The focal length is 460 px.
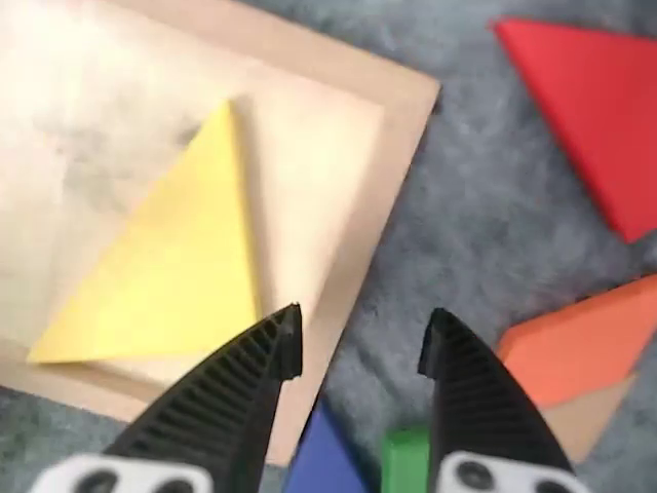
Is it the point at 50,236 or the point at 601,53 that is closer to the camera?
the point at 601,53

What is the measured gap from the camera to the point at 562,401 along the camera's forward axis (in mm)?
152

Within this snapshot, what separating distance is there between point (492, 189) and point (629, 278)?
5.2cm

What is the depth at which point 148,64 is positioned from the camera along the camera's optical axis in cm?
12.7

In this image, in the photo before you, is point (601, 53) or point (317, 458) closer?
point (601, 53)

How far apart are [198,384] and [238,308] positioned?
49mm

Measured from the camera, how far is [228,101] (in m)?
0.127

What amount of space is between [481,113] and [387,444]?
108mm

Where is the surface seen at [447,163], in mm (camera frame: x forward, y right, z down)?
(133, 35, -22)

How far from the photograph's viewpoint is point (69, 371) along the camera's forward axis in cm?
15.4

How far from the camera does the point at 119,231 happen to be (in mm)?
141

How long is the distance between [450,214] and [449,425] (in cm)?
6.8

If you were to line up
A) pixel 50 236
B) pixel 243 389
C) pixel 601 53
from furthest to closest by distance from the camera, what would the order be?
pixel 50 236 → pixel 601 53 → pixel 243 389

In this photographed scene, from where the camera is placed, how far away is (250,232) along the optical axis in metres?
0.139

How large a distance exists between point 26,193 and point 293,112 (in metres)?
0.084

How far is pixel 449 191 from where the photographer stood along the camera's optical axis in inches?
5.32

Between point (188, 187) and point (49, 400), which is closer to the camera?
point (188, 187)

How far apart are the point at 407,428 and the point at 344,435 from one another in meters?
0.022

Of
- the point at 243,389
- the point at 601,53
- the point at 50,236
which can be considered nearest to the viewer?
the point at 243,389

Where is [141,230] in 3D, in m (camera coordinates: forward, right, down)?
(0.139, -0.054, -0.003)

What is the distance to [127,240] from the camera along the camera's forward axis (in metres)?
0.140

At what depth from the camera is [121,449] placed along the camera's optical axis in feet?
0.257

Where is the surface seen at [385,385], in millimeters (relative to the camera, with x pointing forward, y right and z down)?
(155, 21, 48)
